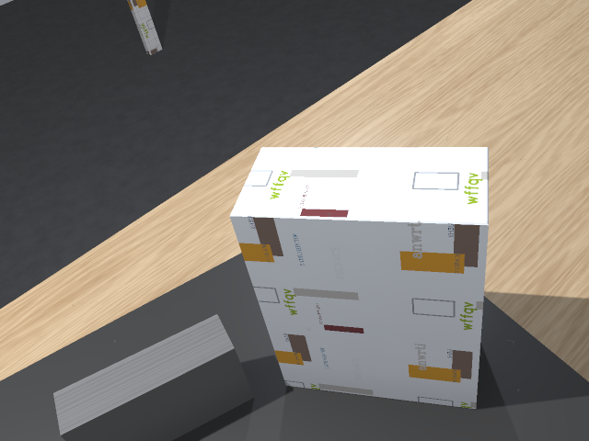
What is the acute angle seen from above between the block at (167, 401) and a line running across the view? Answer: About 26°
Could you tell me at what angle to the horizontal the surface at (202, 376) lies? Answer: About 90°
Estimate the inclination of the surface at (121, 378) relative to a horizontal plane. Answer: About 0°
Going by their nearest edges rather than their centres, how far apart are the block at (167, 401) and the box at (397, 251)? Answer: About 25 millimetres
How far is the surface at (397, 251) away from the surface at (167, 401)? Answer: About 197 millimetres
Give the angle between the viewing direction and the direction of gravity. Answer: About 49°
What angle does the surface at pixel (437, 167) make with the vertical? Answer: About 90°
